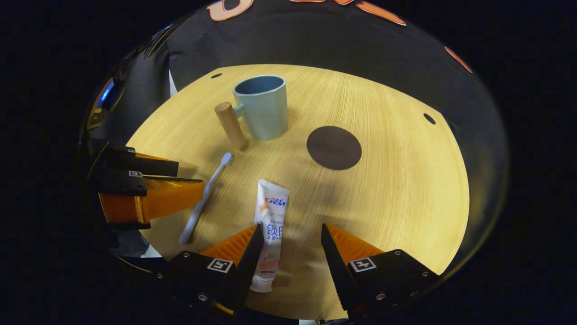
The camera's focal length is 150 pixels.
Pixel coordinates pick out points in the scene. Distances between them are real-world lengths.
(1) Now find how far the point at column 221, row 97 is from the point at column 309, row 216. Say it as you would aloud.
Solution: Sixteen inches.
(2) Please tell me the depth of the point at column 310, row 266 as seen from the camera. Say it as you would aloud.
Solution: Five inches.
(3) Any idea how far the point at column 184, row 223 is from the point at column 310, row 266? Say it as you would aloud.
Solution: Eight inches.
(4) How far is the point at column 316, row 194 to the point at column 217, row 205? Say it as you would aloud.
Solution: Six inches.
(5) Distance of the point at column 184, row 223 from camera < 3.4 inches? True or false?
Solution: False.
